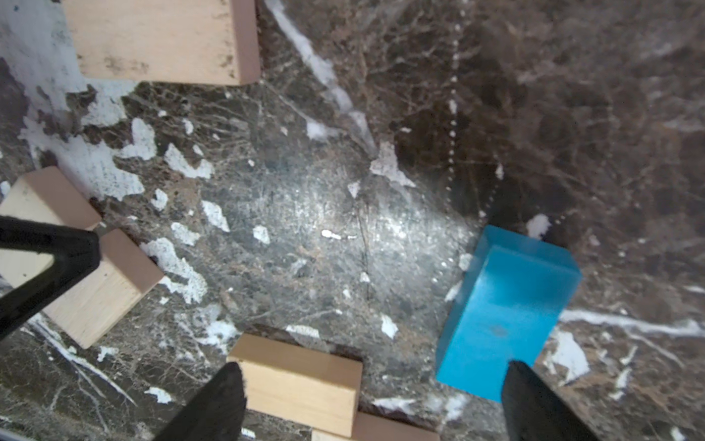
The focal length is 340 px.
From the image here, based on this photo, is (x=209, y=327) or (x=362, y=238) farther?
(x=209, y=327)

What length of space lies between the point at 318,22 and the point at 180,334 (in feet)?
0.522

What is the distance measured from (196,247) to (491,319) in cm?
12.6

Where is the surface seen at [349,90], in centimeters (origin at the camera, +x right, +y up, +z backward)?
(-0.1, 4.1, -11.1)

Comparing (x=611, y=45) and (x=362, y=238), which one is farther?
(x=362, y=238)

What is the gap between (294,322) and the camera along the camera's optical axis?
0.163m

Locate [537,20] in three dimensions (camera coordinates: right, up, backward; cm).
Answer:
(5.3, 5.3, -9.0)

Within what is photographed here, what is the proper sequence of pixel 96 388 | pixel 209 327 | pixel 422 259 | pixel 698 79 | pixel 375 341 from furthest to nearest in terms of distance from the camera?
pixel 96 388
pixel 209 327
pixel 375 341
pixel 422 259
pixel 698 79

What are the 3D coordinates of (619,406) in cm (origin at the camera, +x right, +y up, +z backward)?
(10.9, -7.0, -13.8)

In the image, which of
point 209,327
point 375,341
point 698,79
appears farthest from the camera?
point 209,327

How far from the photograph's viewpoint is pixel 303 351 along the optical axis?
0.537 feet

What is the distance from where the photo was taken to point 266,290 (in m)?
0.159

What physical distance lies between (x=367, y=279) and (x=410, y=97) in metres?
0.070

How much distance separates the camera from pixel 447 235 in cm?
12.5

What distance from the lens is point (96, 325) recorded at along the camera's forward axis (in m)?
0.173

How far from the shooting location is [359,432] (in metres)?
0.167

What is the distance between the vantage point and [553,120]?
0.100m

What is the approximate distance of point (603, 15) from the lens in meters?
0.085

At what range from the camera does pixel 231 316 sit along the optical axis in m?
0.171

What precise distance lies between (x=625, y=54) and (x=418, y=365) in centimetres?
13.2

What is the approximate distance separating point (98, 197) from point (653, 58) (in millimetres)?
214

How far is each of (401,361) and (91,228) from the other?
0.493 feet

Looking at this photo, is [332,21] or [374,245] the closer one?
[332,21]
